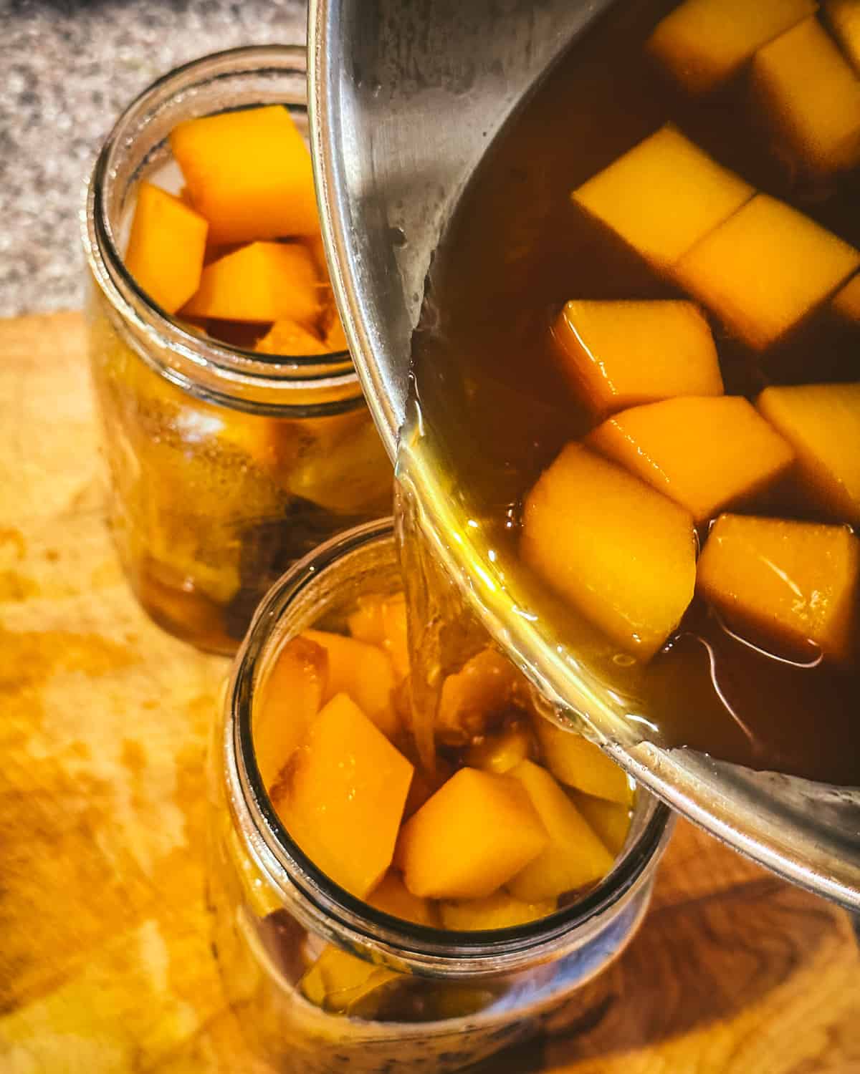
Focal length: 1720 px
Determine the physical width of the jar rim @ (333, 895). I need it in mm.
approximately 85 millimeters
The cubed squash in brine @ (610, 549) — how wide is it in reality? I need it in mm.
approximately 34 millimeters
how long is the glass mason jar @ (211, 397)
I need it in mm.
approximately 133 millimeters
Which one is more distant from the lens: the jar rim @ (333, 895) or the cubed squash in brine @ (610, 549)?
the jar rim
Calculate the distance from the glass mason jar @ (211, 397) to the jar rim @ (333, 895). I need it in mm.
approximately 114 millimeters
